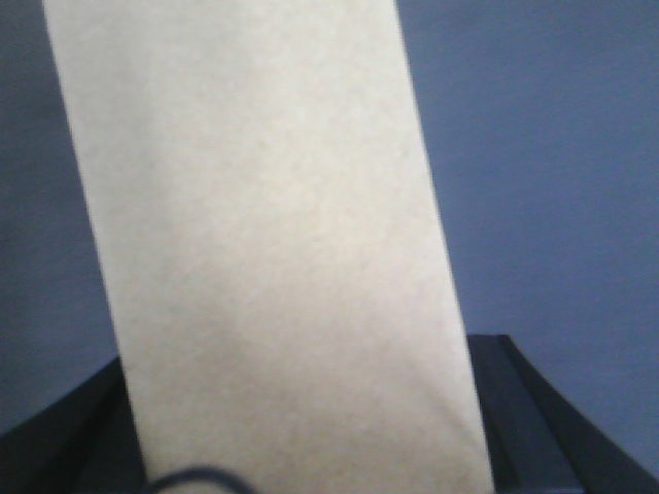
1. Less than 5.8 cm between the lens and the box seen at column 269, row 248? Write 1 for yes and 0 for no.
0
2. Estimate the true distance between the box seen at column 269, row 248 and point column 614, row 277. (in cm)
31.2 cm
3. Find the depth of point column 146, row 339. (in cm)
8.0 cm
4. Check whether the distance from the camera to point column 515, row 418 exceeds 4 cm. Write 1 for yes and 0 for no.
1
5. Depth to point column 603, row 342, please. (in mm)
321 mm
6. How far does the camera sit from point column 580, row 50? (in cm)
31.2 cm
